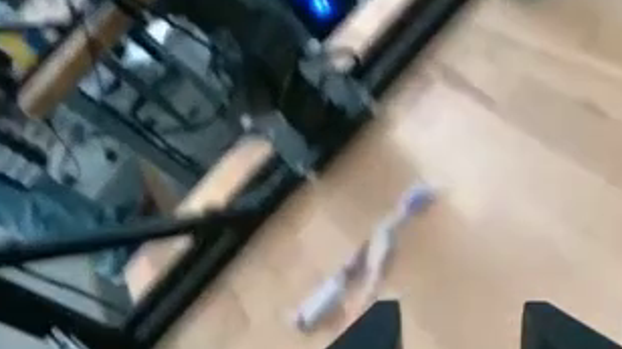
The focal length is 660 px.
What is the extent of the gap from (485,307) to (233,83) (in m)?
0.361

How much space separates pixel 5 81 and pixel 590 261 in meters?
1.903

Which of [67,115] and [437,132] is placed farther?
[67,115]

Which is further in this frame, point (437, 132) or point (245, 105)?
point (245, 105)

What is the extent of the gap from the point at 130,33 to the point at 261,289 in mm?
3232

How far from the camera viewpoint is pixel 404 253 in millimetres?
606

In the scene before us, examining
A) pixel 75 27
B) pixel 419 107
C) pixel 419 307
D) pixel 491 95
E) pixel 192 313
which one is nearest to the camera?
pixel 419 307

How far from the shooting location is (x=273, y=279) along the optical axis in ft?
2.357

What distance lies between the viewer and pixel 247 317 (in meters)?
0.715

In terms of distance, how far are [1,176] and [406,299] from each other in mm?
1773

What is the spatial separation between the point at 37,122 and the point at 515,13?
166.1cm

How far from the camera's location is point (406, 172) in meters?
0.667

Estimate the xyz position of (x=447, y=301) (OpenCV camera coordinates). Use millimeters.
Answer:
(116, 107, 539)

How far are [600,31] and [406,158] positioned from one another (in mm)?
225

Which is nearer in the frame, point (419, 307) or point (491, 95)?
point (419, 307)

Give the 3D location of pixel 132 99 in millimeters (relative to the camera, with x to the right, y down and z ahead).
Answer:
(-830, -350, 3310)

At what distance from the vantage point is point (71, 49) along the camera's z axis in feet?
6.139

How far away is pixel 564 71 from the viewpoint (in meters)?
0.594

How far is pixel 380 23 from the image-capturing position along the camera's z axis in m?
0.850

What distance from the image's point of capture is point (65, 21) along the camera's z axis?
6.473ft

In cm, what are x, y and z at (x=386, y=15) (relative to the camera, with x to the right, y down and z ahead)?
(10.1, -20.5, 85.6)

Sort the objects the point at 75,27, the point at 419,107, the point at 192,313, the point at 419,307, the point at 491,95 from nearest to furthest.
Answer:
1. the point at 419,307
2. the point at 491,95
3. the point at 419,107
4. the point at 192,313
5. the point at 75,27

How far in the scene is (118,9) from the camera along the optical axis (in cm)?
183.7
